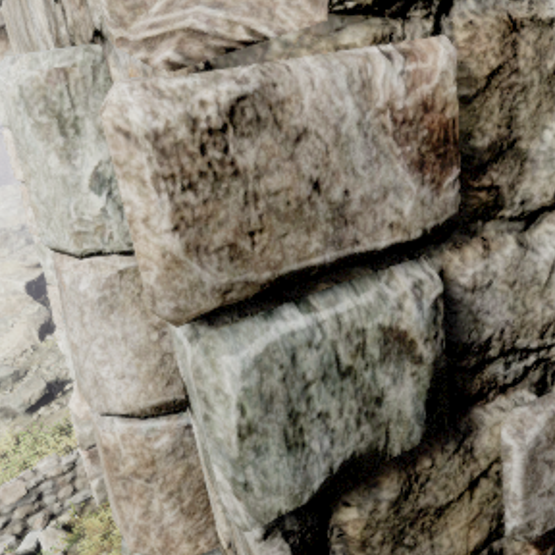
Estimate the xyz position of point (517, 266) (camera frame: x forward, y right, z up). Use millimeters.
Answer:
(1900, 757, 36)

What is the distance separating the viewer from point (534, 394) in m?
2.11

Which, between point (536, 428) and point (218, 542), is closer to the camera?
point (536, 428)

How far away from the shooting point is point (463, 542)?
7.11 feet

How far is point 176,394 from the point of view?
2.24 metres

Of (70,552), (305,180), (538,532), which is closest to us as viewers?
(305,180)

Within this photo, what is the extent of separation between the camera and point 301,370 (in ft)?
5.11

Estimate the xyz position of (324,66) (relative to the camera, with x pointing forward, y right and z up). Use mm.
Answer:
(1413, 113, 493)

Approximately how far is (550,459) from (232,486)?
1198mm

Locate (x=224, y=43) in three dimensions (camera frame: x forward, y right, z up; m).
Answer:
(1.35, -0.11, 0.52)

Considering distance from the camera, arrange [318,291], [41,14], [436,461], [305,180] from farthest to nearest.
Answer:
1. [41,14]
2. [436,461]
3. [318,291]
4. [305,180]

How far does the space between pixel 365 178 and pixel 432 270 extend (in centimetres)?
37

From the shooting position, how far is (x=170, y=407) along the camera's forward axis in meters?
2.25

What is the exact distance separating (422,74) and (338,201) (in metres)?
0.39

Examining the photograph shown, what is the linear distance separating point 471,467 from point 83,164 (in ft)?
5.26

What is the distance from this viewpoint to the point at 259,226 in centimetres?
143

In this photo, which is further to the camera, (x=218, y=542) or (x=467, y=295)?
(x=218, y=542)

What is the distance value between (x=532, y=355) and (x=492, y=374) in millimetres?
177

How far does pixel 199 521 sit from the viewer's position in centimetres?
242

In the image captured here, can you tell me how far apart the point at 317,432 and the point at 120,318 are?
0.84m

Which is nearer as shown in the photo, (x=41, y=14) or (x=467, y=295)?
(x=467, y=295)

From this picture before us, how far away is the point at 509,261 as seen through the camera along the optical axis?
1.88 metres

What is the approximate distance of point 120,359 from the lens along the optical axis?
2.18 m
